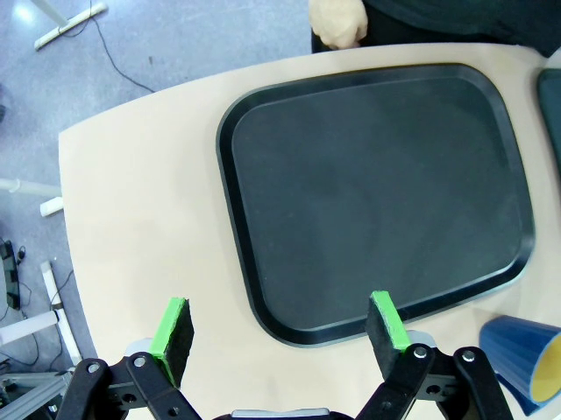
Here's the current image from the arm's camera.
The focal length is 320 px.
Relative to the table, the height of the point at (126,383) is 22.9cm.
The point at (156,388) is 23.4cm above the table.
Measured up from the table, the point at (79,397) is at 24.2cm.
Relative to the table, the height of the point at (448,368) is 22.4cm.
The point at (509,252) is 0.0cm above the table.
